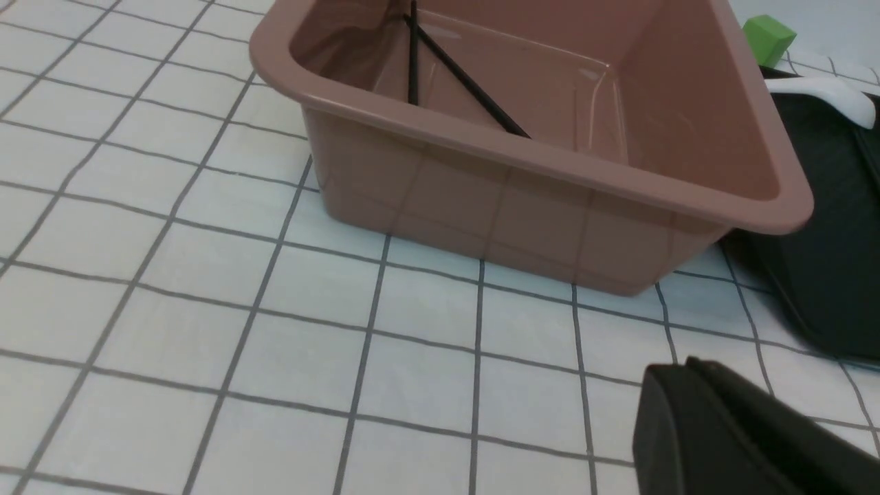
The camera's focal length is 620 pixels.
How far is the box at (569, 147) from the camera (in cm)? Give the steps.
Actual size: about 20.8 cm
Edge pixels: (311, 147), (792, 147)
Apparent size = 792 - 311 = 481 px
Distance = focal length * actual size / apparent size = 620 * 20.8 / 481 = 26.8 cm
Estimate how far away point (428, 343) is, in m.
0.264
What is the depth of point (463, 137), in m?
0.221
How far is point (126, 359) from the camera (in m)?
0.227
